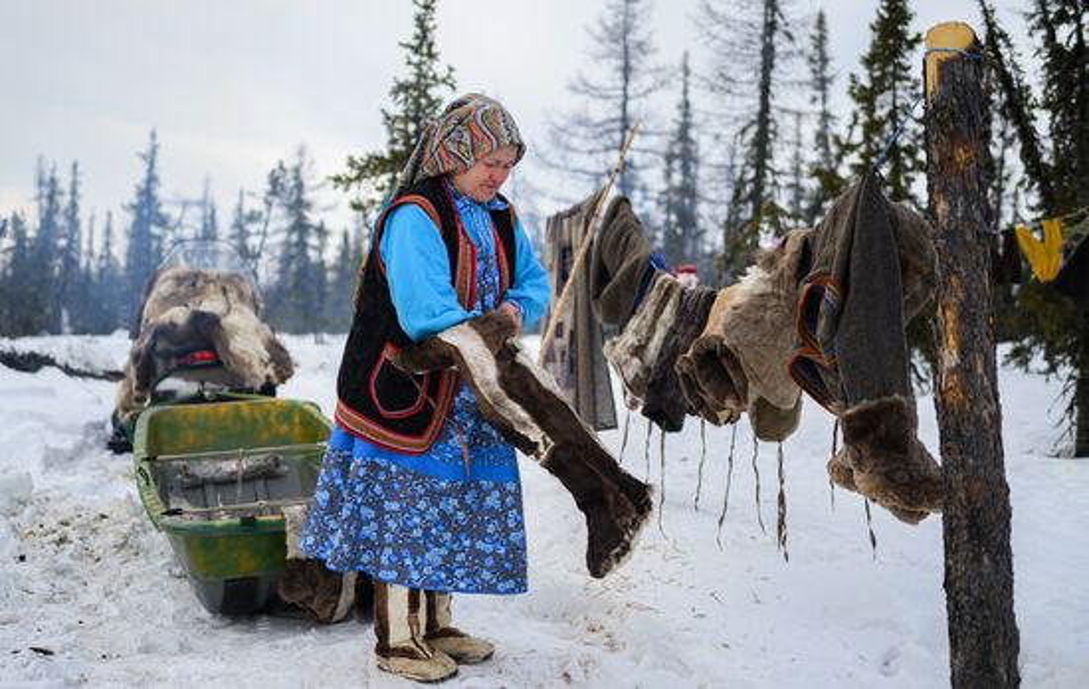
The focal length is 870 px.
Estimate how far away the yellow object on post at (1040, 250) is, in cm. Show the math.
Edge pixels: (1044, 220), (1043, 283)
Actual span: about 36.4 cm
Apparent span = sqrt((1044 - 1043)^2 + (283 - 220)^2) = 63 px
Distance = focal length * actual span / apparent span = 870 * 36.4 / 63 = 502.7 cm
